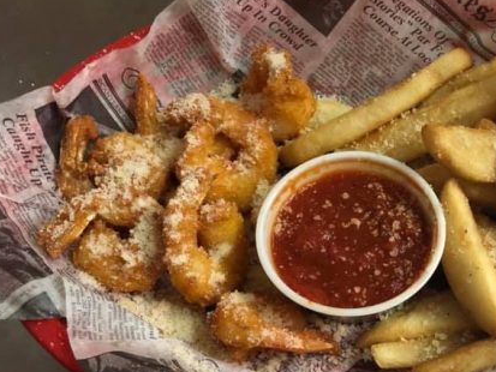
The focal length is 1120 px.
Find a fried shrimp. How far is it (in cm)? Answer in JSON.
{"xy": [203, 241], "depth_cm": 40.5}
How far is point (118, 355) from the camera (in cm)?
38.1
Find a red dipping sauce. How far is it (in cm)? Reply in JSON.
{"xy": [351, 239], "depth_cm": 40.1}
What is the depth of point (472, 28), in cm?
44.0
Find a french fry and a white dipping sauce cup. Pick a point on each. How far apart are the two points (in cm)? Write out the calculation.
French fry: pixel (376, 109), depth ≈ 40.8 cm
White dipping sauce cup: pixel (346, 166), depth ≈ 41.4 cm
Difference across the image ≈ 2.3 cm
Depth difference = 41.4 - 40.8 = 0.6 cm
Total distance = sqrt(difference across the image^2 + depth difference^2) = sqrt(2.3^2 + 0.6^2) = 2.4 cm
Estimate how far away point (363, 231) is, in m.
0.404
